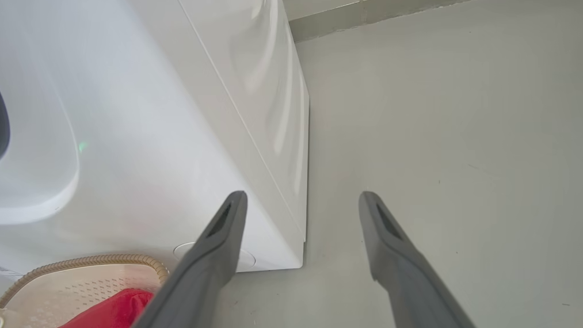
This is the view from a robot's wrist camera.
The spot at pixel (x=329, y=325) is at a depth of 14.0 in.
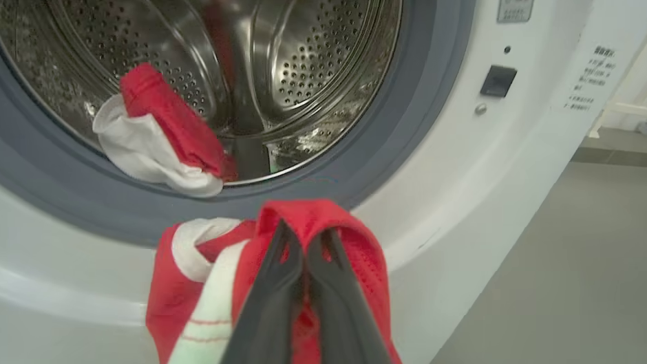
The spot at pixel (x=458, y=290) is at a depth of 13.0 in.
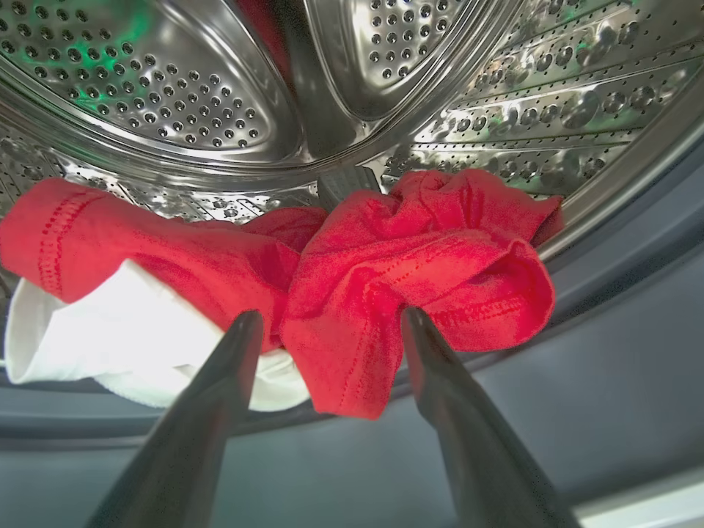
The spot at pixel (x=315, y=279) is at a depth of 4.6 in.
